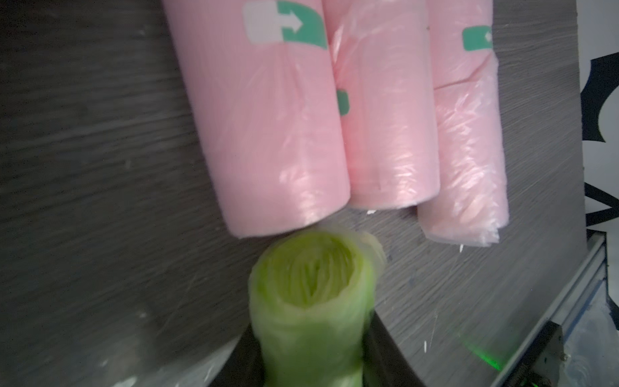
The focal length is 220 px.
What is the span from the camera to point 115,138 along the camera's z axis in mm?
80

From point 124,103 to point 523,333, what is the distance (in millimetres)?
394

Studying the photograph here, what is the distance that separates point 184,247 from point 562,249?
1.438 ft

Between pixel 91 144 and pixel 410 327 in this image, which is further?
pixel 410 327

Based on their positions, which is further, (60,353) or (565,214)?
(565,214)

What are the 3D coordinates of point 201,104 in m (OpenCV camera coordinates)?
(-0.031, -0.024, 0.064)

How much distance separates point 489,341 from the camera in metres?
0.219

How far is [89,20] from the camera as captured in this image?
0.073 m

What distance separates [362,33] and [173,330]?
0.422 feet

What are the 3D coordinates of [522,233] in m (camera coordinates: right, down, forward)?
(0.226, 0.039, 0.236)

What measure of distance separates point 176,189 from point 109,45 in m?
0.051

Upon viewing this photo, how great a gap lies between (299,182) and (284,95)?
2.4 cm

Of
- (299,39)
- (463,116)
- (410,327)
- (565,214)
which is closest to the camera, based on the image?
(299,39)

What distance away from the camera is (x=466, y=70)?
3.92 inches

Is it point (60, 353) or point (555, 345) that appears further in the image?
point (555, 345)

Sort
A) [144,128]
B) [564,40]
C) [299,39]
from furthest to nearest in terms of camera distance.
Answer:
[564,40]
[144,128]
[299,39]

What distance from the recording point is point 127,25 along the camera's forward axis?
0.078 metres

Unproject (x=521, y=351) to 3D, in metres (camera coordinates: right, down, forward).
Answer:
(0.233, 0.163, 0.250)

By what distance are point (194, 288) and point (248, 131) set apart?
0.071 metres

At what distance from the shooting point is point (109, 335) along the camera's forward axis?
0.085 meters

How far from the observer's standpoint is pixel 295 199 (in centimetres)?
7.1

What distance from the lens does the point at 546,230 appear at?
0.264 meters

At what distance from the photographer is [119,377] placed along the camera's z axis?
0.088 m
